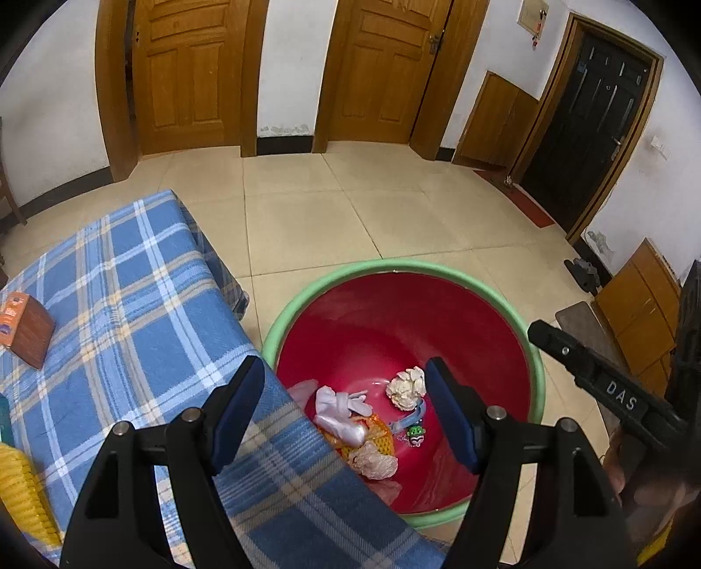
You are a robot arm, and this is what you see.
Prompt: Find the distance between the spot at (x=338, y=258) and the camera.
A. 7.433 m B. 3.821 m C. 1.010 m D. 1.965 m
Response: C.

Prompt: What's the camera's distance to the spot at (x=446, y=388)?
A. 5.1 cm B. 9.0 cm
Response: B.

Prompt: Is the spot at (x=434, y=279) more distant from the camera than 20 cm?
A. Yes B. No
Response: A.

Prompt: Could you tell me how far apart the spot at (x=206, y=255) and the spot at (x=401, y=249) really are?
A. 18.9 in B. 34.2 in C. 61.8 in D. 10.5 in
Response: B.

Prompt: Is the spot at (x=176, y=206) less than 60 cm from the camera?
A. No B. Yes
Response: B.

